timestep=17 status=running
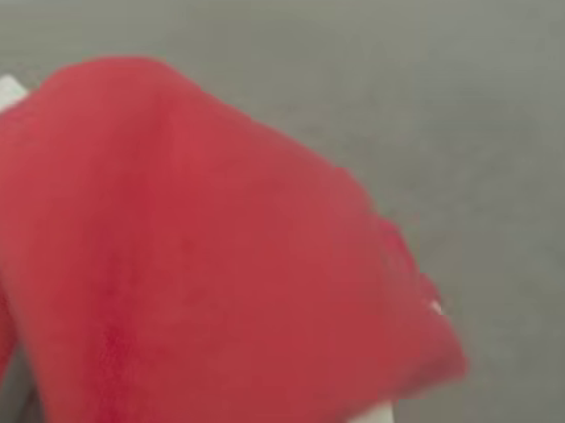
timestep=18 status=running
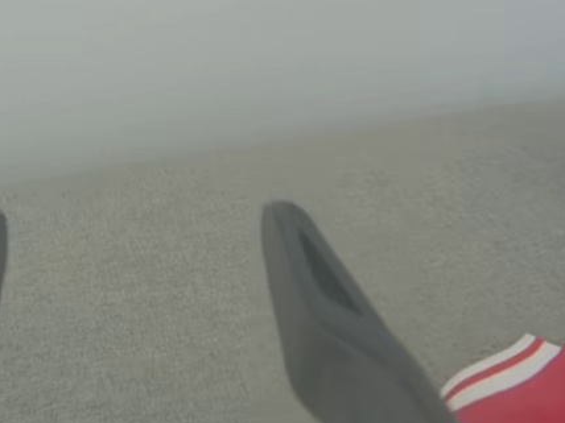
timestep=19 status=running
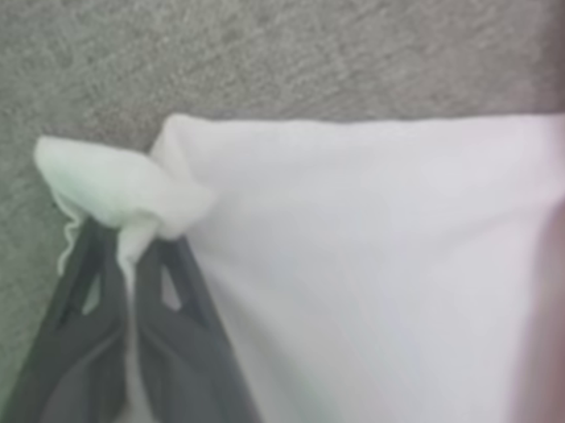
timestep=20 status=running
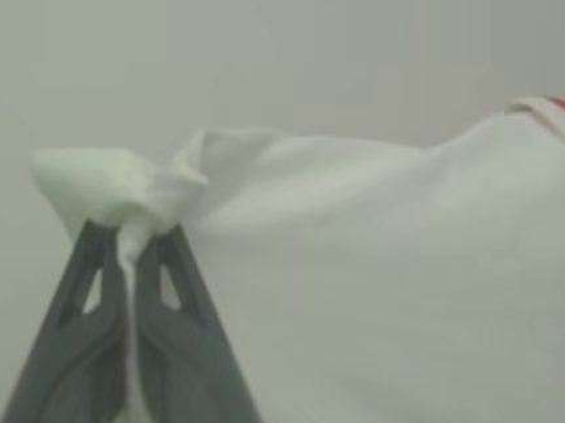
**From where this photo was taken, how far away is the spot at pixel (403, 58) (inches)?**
16.4 inches

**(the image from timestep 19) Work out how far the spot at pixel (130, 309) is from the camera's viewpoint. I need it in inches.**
3.2 inches

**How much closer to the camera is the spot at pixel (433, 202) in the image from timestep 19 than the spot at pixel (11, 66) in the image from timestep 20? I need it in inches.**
8.7 inches

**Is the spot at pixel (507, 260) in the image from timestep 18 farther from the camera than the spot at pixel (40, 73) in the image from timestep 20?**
yes

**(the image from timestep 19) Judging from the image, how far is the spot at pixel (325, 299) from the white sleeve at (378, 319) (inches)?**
0.4 inches

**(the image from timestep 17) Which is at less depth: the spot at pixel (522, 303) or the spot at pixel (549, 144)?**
the spot at pixel (522, 303)

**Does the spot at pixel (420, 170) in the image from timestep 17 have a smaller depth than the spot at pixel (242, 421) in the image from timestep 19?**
no

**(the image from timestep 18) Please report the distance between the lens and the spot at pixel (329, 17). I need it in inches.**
23.5 inches

